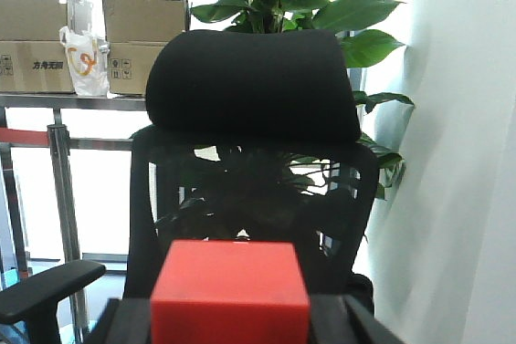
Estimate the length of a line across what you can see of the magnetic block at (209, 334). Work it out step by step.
Physical size ~ 3.0 cm
Edge pixels: (152, 333), (306, 337)
Size in the image = sqrt((306 - 152)**2 + (337 - 333)**2) = 154 px
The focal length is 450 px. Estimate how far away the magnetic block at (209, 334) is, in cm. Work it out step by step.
Distance = focal length * physical size / size in the image = 450 * 3.0 / 154 = 8.8 cm
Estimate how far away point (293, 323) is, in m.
0.088
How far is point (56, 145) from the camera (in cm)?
137.8
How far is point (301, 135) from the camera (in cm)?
79.7
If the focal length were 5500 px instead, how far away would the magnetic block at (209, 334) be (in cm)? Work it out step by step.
Distance = focal length * physical size / size in the image = 5500 * 3.0 / 154 = 107.1 cm
